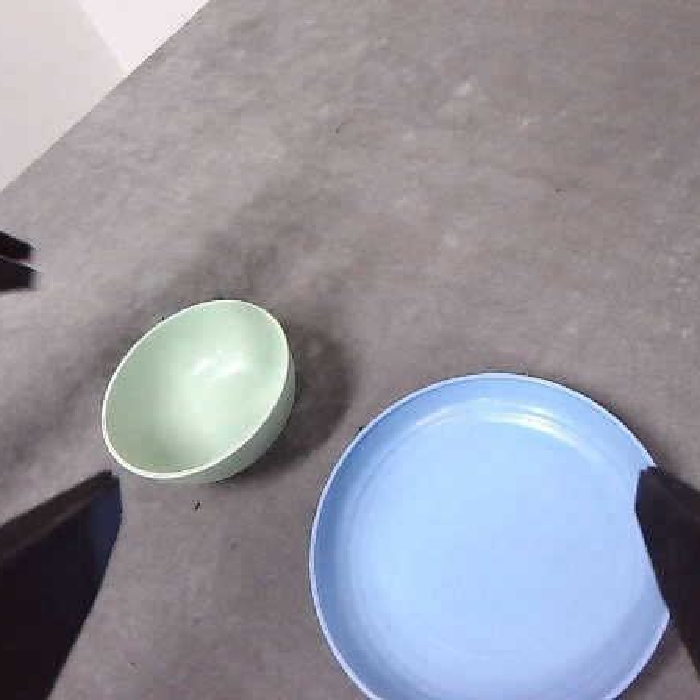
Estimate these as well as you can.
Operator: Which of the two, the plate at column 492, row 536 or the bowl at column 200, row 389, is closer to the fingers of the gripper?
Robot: The plate.
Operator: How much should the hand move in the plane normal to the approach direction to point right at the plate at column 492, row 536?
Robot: 0.065 m right, then 0.189 m down.
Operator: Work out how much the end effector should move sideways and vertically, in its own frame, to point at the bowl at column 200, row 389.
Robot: 0.134 m left, then 0.168 m down.
